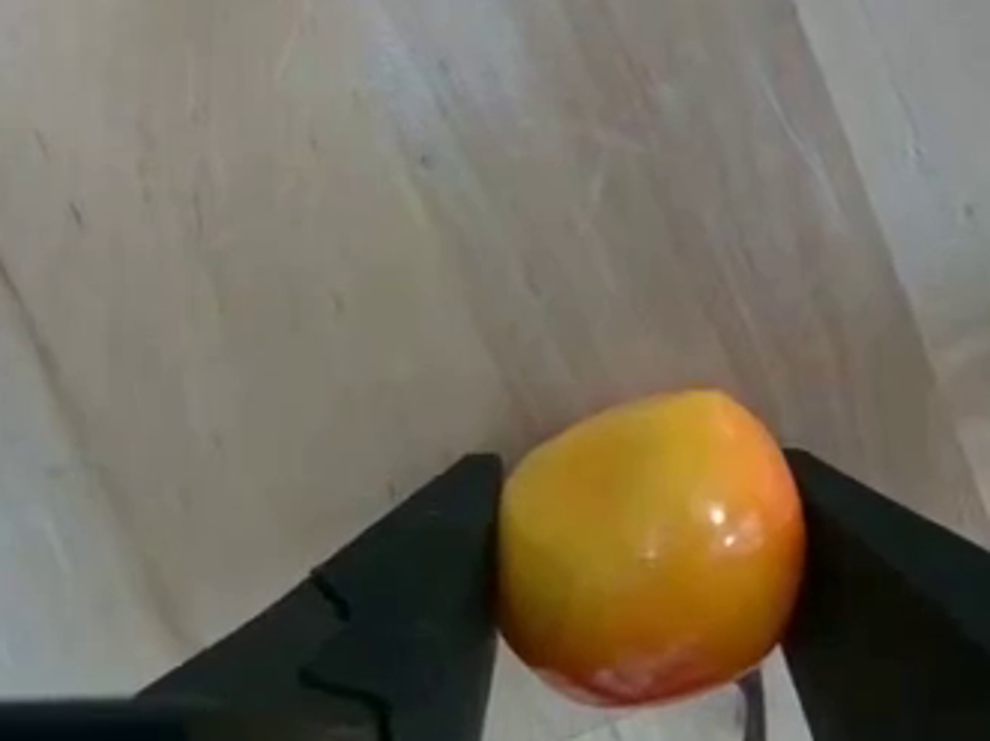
- I'd like to know the width of the small orange fruit. In millimeters, please. A rough figure will do.
- 28 millimeters.
